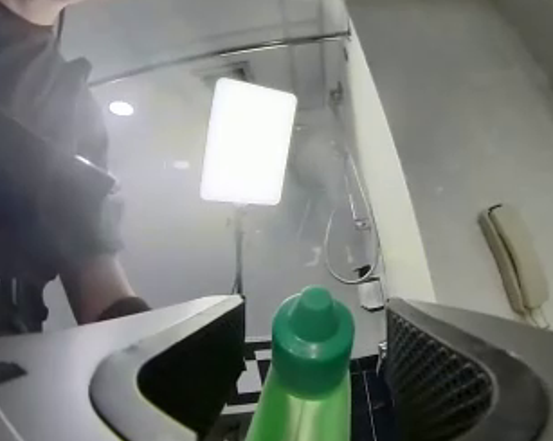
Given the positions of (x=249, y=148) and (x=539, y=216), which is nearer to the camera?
(x=539, y=216)

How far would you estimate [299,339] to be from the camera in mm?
94

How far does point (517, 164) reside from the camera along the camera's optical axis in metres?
0.485

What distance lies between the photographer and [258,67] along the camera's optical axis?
1.092 m

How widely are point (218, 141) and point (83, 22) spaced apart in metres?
0.736

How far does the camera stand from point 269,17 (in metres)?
0.841

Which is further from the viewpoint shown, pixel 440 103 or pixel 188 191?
pixel 188 191

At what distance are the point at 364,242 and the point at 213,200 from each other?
1.871 ft

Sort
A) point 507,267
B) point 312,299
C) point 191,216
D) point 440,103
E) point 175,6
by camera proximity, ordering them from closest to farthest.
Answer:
point 312,299, point 507,267, point 440,103, point 175,6, point 191,216

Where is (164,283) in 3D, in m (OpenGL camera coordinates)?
(-0.565, -0.330, -1.393)

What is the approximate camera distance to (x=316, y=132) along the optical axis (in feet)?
3.796

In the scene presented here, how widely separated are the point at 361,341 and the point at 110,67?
150.3cm

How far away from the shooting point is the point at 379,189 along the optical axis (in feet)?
2.530

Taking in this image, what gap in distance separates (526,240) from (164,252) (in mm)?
1466

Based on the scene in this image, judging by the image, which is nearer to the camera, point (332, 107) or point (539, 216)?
point (539, 216)

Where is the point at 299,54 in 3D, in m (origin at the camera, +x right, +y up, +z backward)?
(0.087, 0.707, -1.026)

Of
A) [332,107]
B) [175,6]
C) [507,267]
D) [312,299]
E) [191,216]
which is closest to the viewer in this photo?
[312,299]

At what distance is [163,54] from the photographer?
0.985 meters

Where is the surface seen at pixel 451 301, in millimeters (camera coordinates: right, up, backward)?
(326, -170, -467)

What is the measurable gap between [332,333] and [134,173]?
172.0 centimetres

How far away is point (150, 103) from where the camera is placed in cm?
126.7

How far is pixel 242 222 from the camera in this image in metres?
0.969

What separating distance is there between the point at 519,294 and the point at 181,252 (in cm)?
136.2
